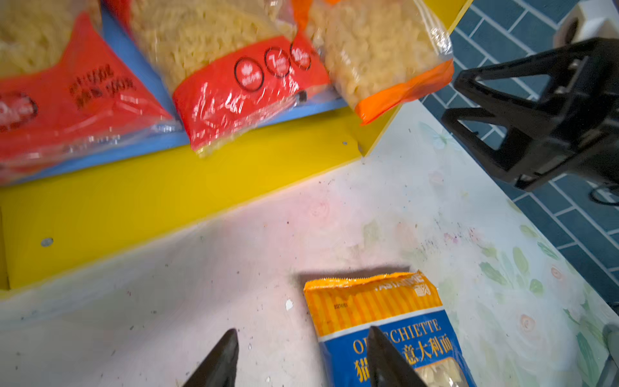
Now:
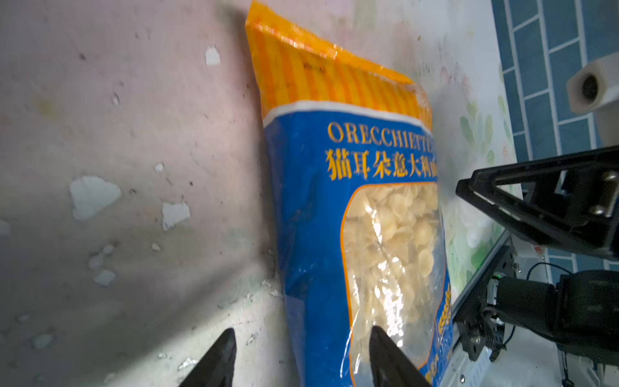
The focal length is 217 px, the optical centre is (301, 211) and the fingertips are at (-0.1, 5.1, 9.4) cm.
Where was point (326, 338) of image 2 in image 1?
out of view
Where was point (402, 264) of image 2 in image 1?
out of view
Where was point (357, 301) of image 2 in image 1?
out of view
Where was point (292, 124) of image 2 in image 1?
[333, 347]
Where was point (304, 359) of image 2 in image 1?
out of view
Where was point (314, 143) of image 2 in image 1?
[346, 358]
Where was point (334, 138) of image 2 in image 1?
[358, 351]
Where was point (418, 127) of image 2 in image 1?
[421, 316]
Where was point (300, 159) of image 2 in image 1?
[340, 369]
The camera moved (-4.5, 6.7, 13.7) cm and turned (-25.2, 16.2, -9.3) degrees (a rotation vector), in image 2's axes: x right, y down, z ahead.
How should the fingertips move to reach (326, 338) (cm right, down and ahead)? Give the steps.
Match in image 1: out of view, so can't triangulate
Depth by eye ≈ 11.9 cm
Right of the camera ≈ 1.4 cm
Down from the camera ≈ 6.5 cm
From the fingertips = (right, down, depth) − fingertips = (1.4, 6.5, 11.9) − (-0.1, 5.1, 9.4) = (1.5, 1.4, 2.5) cm
Between the fingers? no
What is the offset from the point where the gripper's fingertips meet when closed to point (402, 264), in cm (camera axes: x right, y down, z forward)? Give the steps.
Match in image 1: out of view, so can't triangulate
Depth by eye ≈ 15.2 cm
Right of the camera ≈ 7.1 cm
Down from the camera ≈ 3.5 cm
From the fingertips = (right, down, depth) − fingertips = (7.1, 3.5, 15.2) − (-0.1, 5.1, 9.4) = (7.2, -1.6, 5.8) cm
Between the fingers? no
